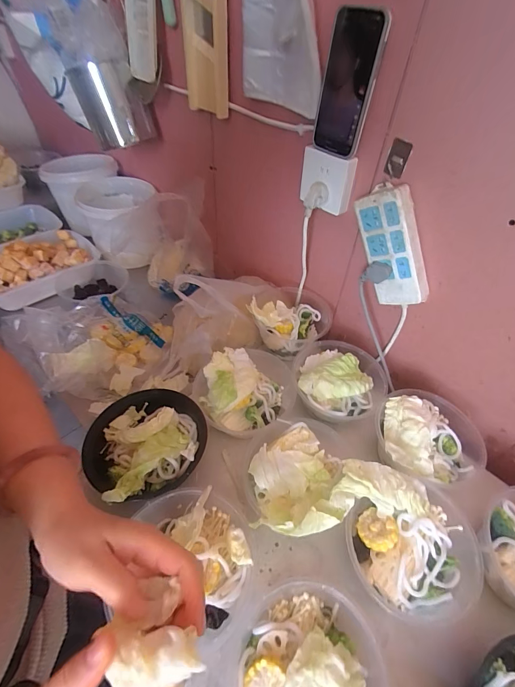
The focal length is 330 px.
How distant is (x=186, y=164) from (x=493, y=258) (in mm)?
793

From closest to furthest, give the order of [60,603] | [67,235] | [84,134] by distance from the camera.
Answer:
[60,603]
[67,235]
[84,134]

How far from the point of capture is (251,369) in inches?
22.80

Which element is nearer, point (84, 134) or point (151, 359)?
point (151, 359)

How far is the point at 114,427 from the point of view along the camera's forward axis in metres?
0.53

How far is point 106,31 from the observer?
0.70m

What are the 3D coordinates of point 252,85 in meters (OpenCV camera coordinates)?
(-0.006, -0.449, 0.586)

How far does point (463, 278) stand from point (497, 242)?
69mm

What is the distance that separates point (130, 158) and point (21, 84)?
2.838 ft

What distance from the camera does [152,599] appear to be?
0.879 ft

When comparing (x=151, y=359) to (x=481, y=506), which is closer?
(x=481, y=506)

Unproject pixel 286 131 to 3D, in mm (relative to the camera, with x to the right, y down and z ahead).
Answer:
(55, -382, 602)

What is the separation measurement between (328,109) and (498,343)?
0.46m

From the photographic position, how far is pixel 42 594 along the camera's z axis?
0.36 metres

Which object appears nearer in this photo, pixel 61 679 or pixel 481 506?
pixel 61 679

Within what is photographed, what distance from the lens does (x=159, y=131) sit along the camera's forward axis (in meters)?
0.88

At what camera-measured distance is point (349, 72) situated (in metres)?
0.48

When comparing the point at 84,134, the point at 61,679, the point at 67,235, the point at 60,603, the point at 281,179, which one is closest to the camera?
the point at 61,679

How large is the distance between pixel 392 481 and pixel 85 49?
1.02m

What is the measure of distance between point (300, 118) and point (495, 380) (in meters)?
0.55

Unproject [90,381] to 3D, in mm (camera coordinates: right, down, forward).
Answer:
(-351, 80, 729)

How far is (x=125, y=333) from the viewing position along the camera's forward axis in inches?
31.50

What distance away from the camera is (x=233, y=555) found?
40.3 centimetres
